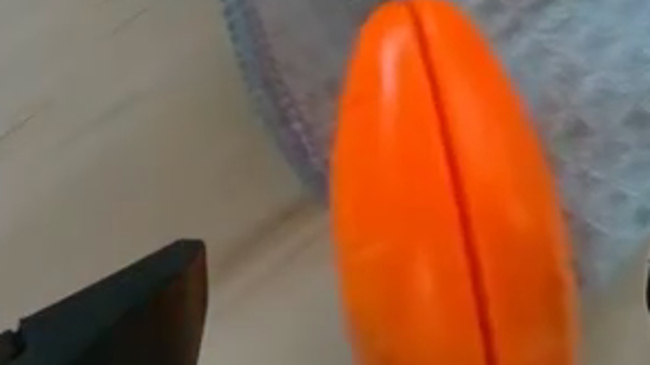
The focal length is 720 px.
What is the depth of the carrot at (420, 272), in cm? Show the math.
True span ~ 3.7 cm
Edge pixels: (341, 286), (568, 248)
Span in the image = sqrt((568 - 341)**2 + (286 - 248)**2) = 230 px
Distance from the camera = focal length * true span / span in the image = 720 * 3.7 / 230 = 11.6 cm
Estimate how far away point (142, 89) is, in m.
0.146
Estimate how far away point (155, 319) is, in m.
0.085
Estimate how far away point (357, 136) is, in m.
0.111
